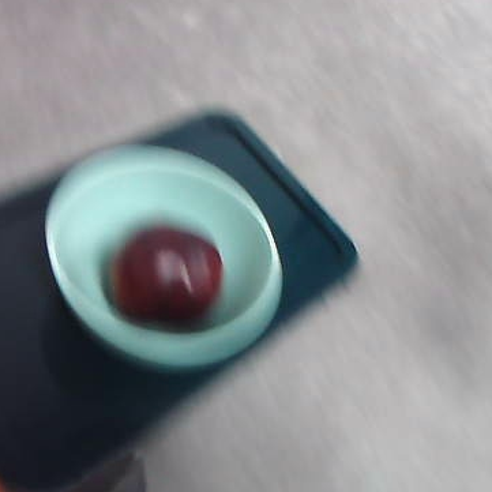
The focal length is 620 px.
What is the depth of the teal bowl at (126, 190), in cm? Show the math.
True span ≈ 12.4 cm
Edge pixels: (60, 290), (265, 222)
Span in the image = √((265 - 60)² + (290 - 222)²) = 216 px
Distance from the camera = focal length · true span / span in the image = 620 · 12.4 / 216 = 35.6 cm
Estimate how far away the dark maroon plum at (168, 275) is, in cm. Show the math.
True span ≈ 6.1 cm
Edge pixels: (111, 269), (221, 281)
Span in the image = √((221 - 111)² + (281 - 269)²) = 111 px
Distance from the camera = focal length · true span / span in the image = 620 · 6.1 / 111 = 34.1 cm
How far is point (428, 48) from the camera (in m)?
0.621
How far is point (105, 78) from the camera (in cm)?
45.0
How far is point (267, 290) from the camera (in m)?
0.360
